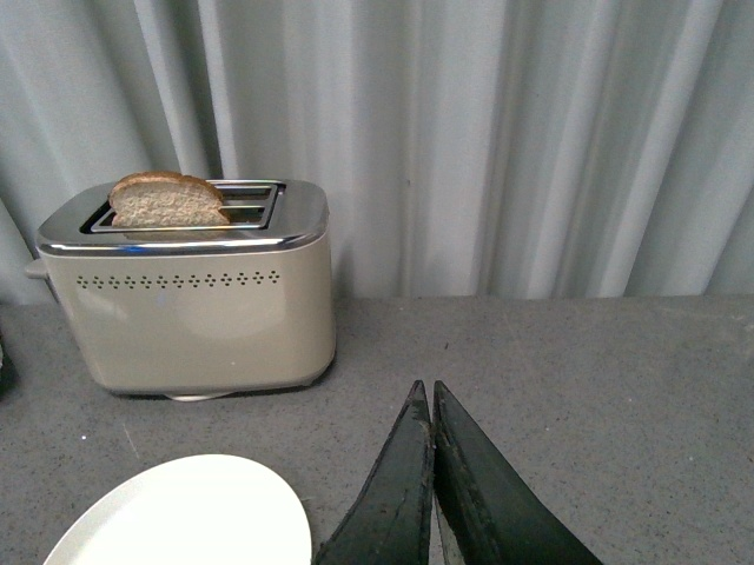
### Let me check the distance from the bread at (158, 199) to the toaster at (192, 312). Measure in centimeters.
10.1 cm

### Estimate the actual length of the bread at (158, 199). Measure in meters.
0.092 m

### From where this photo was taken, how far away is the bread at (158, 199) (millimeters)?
395 mm

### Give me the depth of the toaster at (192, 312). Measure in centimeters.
41.7 cm

